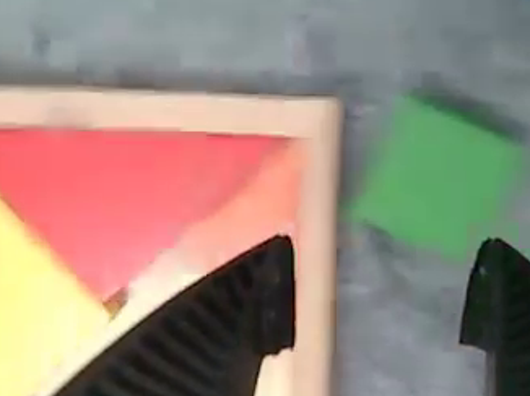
How far should the jaws open to grab the green square located at (x=443, y=176)? Reply in plain English.
=> About 3.5 cm across.
